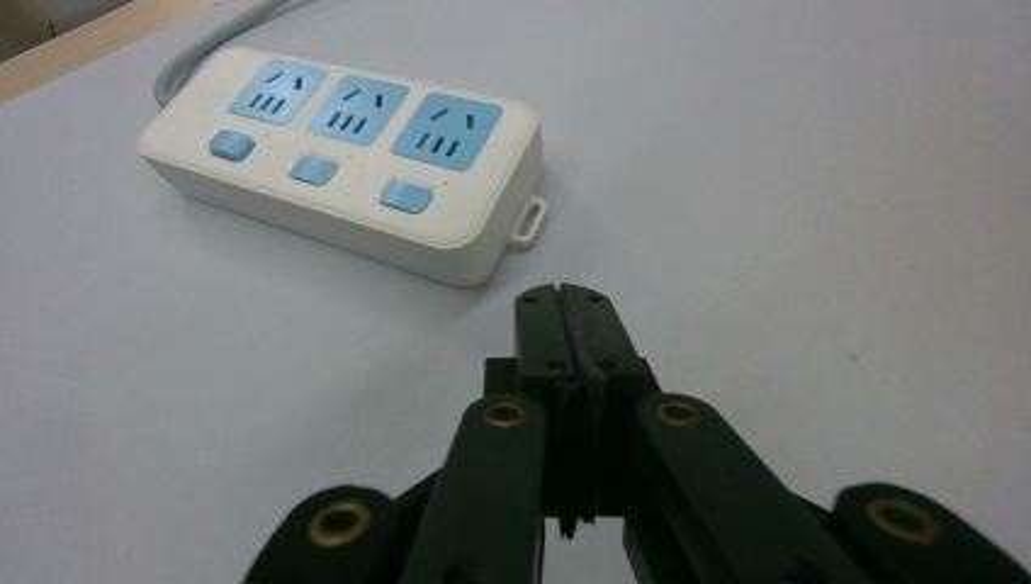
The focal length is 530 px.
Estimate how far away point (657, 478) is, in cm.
6.4
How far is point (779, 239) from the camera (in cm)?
19.4
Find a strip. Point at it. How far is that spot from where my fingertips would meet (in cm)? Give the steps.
Where the fingertips would meet: pixel (563, 322), depth ≈ 11.2 cm
Strip: pixel (353, 147), depth ≈ 20.3 cm
Ahead = object depth - fingertip depth = 20.3 - 11.2 = 9.1 cm
Right of the fingertips ≈ -7.2 cm
Down from the fingertips ≈ -6.2 cm
Straight-line distance = √(ahead² + right² + down²) = √(9.1² + (-7.2)² + (-6.2)²) = 13.2 cm
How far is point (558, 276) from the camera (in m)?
0.20
